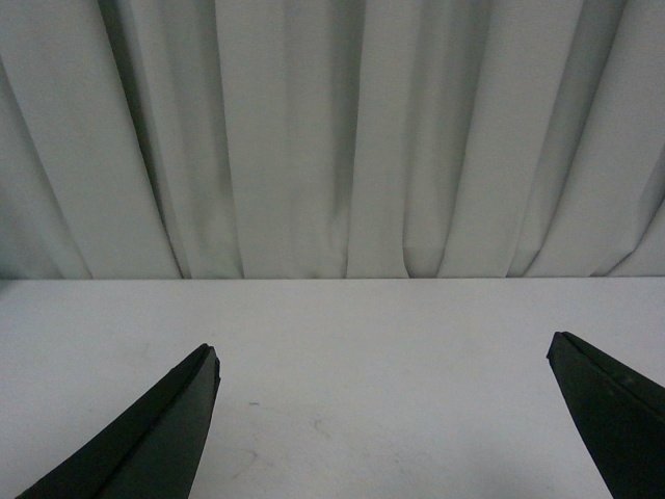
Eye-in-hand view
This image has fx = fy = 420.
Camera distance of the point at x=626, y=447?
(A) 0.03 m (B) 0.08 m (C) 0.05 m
(B) 0.08 m
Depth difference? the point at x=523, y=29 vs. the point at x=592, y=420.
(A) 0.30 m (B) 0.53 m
(A) 0.30 m
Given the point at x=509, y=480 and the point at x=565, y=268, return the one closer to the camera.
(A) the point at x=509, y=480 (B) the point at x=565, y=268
(A) the point at x=509, y=480
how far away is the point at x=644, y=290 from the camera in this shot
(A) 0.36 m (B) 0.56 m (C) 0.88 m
(B) 0.56 m
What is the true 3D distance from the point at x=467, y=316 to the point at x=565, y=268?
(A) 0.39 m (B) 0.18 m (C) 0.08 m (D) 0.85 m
(B) 0.18 m
